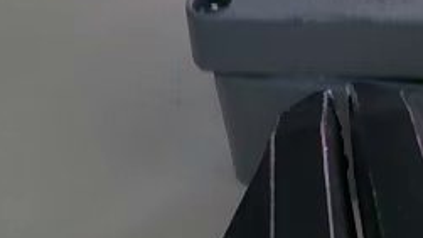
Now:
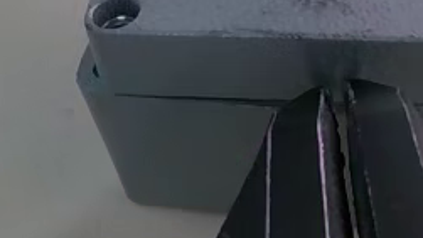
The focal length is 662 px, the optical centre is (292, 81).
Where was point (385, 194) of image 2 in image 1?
on the gripper
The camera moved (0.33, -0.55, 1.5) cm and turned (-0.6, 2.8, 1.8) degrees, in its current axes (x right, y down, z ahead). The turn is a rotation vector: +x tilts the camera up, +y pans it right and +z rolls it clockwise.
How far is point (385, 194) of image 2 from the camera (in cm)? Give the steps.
Same point in image 1: it moves with the camera, so can't triangulate
Depth ≈ 7.6 cm
